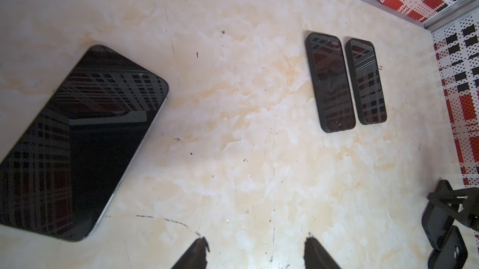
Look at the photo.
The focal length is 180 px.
fingertips to the phone at (81, 142) under 0.36 m?
Options: Yes | No
Yes
